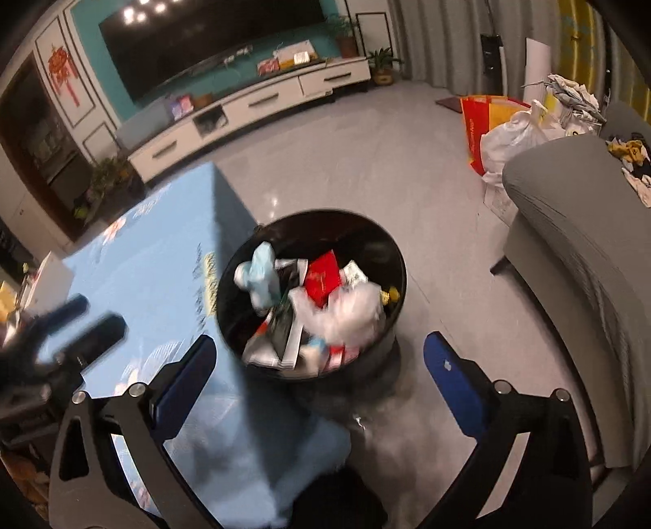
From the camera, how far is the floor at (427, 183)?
94.3 centimeters.
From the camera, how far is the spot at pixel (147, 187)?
162.4 centimeters.
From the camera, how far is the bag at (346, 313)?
25.0 centimeters.
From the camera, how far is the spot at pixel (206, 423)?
20.4 centimeters.
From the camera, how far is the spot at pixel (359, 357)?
20.6 centimeters.
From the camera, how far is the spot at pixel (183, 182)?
52.7 centimeters.
